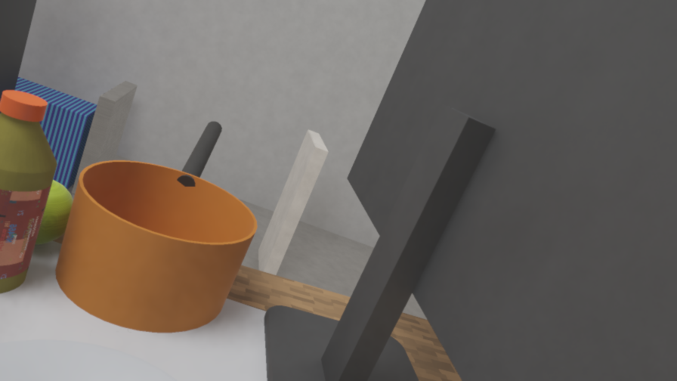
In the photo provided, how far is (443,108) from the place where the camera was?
16.77 inches

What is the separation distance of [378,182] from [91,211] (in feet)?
0.995

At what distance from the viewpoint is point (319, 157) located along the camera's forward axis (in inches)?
88.59

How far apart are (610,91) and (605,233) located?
3.38 inches

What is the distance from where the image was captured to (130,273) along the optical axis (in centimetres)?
42.5

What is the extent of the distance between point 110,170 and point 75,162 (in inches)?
86.28

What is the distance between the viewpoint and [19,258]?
16.47 inches

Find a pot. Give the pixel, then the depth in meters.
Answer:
(147, 262), 0.423 meters

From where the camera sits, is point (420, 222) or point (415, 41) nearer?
point (420, 222)

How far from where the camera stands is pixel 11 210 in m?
0.393

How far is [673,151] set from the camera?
239mm

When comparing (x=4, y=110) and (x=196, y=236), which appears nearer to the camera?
(x=4, y=110)

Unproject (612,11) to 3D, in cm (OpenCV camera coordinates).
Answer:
(16.7, -10.9, 31.1)

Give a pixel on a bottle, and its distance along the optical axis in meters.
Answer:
(22, 182), 0.388 meters

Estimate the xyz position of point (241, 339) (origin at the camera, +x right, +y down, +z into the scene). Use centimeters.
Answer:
(-9.4, 14.5, 49.4)

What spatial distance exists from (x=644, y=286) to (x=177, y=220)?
0.481 metres

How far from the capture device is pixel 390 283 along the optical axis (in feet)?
1.372

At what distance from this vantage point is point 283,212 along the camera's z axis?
241.3 cm

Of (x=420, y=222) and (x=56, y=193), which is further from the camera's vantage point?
(x=56, y=193)
